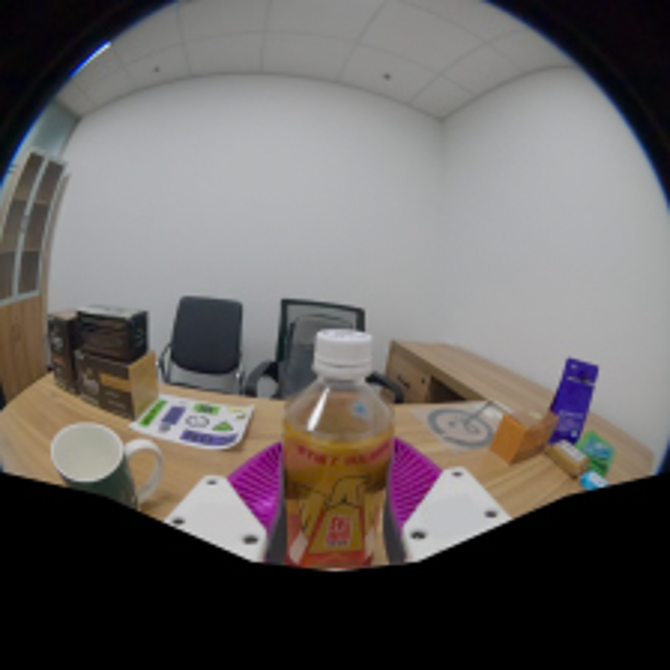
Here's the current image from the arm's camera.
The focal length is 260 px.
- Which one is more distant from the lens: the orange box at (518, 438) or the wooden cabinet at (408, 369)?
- The wooden cabinet.
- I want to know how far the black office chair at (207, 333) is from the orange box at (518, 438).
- 1329 millimeters.
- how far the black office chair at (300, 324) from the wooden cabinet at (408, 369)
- 536 millimeters.
